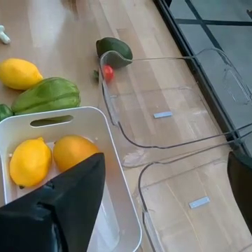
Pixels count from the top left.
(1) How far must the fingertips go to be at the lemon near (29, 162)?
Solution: 240 millimeters
